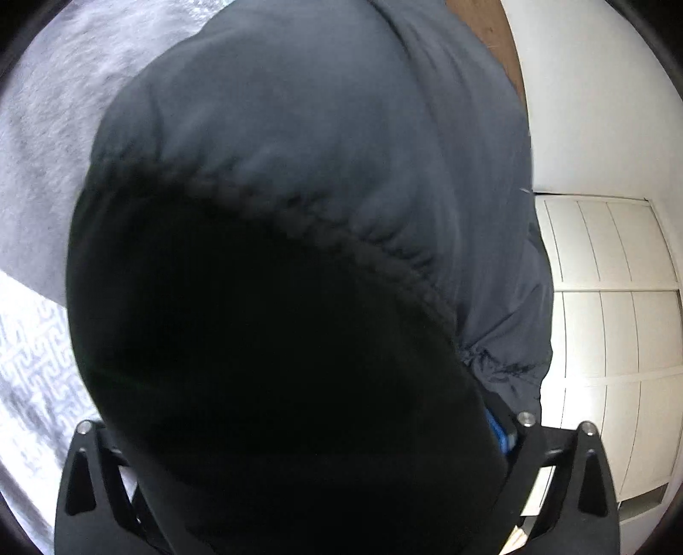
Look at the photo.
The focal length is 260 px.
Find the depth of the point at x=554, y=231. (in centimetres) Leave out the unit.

125.2

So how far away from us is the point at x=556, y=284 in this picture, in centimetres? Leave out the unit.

113.6

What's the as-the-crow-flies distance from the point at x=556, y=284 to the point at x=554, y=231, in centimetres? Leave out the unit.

39.5

